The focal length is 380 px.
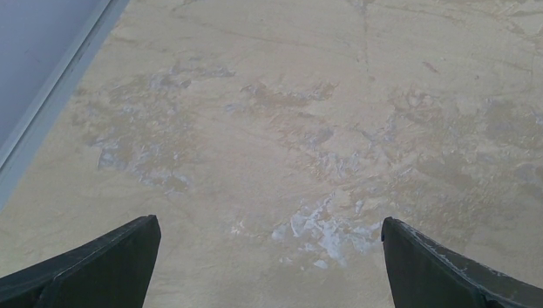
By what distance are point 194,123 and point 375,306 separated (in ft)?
0.579

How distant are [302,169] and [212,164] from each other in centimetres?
6.3

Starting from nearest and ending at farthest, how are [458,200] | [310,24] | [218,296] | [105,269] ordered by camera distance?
1. [105,269]
2. [218,296]
3. [458,200]
4. [310,24]

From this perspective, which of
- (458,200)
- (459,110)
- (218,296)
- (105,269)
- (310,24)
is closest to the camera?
(105,269)

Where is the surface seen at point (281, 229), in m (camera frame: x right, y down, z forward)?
(0.006, 0.047, 0.236)

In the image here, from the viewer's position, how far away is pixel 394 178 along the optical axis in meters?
0.249

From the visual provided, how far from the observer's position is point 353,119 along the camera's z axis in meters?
0.276

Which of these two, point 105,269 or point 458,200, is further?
point 458,200

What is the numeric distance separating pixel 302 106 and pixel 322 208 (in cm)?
8.4

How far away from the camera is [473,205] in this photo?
0.235m

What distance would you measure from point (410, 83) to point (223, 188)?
16.7 cm

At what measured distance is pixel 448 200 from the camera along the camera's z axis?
23.8cm

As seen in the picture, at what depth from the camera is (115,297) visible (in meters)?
0.112

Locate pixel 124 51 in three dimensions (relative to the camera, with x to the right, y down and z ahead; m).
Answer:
(-0.126, -0.087, 0.328)

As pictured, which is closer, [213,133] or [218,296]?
[218,296]

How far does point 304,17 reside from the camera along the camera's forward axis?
33.7 centimetres

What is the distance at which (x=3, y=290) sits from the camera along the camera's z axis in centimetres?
8.0

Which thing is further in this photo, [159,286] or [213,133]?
[213,133]

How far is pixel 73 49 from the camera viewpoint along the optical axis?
35.9cm

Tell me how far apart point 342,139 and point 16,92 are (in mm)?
285

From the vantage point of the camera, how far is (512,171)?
0.246 m

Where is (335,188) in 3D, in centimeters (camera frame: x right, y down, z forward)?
(4.3, 2.3, 24.8)

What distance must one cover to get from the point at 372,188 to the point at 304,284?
0.254 feet
